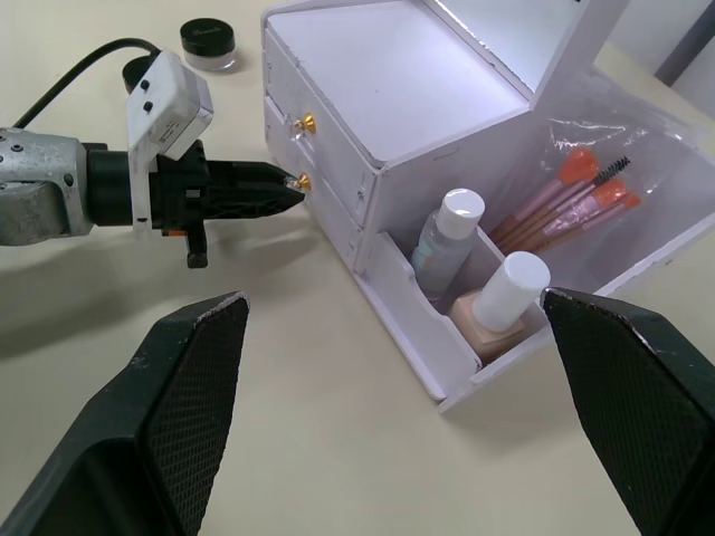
Input: Find the real distance, not the image one, between the squat beige bottle at pixel (499, 305) and the spot at (525, 333).
Output: Approximately 3.5 cm.
Input: Could you work out the distance between the spot at (445, 389) and the spot at (569, 261)?
Output: 13.9 cm or so.
Input: The squat beige bottle at pixel (499, 305) or the spot at (690, 201), which one's closer?
Output: It's the squat beige bottle at pixel (499, 305).
Input: How long would a straight line from the spot at (531, 102) to the spot at (690, 201) be?
Output: Somewhere around 11.4 cm.
Input: is the spot at (569, 261) behind the spot at (445, 389) depth-wise
(Y/N)
Output: Y
Input: Looking at this photo, what's the depth of the spot at (460, 304)?
Output: It's about 25.9 cm away.
Input: In this image, which is closer: the spot at (525, 333) or the spot at (389, 292)?
Output: That would be the spot at (525, 333).
